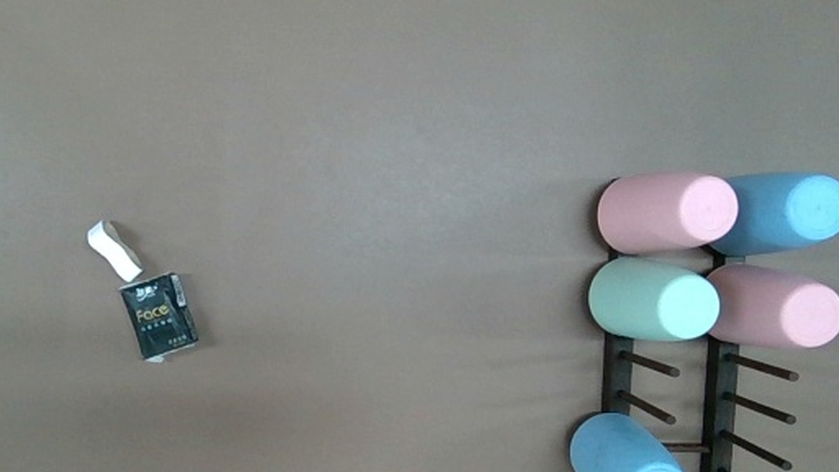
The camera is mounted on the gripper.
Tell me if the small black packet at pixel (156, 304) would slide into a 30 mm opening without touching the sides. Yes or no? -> No
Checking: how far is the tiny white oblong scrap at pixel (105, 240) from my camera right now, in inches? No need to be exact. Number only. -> 24
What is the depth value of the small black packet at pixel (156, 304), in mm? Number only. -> 609
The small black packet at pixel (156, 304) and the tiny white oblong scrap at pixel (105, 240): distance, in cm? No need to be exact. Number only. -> 8
